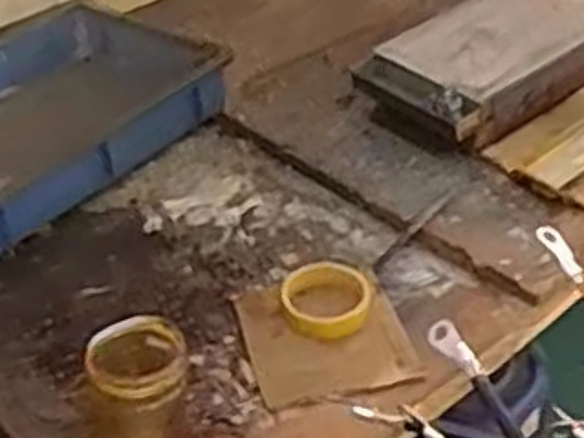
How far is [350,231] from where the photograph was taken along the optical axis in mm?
1192

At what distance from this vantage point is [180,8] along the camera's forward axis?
165.9 centimetres

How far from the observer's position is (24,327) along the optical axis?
1.05 m

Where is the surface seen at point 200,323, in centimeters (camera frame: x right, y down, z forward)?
(-9.6, 10.9, 107.1)

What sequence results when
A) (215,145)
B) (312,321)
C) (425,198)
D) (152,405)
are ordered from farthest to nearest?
(215,145)
(425,198)
(312,321)
(152,405)

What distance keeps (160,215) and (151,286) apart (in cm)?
13.2

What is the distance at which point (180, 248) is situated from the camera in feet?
3.83

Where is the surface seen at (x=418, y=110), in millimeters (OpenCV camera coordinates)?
(156, -133, 1268)

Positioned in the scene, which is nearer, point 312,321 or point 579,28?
point 312,321

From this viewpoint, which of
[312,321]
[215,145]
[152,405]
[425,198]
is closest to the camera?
[152,405]

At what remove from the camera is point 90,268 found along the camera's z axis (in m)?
1.11

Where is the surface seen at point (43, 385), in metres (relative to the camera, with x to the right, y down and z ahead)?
(-0.240, 0.161, 0.984)

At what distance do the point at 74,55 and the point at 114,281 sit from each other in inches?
18.28

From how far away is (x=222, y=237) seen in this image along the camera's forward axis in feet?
3.87

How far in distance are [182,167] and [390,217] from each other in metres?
0.27

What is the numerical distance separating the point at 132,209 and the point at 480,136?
0.43m

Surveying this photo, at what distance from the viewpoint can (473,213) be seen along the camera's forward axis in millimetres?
1181

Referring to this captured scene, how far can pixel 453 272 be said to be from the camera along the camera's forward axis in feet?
3.67

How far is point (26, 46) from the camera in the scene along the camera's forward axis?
1377 millimetres

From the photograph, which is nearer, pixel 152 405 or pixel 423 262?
pixel 152 405

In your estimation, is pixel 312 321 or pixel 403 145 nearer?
pixel 312 321

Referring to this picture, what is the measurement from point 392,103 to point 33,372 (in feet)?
1.86

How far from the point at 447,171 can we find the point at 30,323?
52.7 centimetres
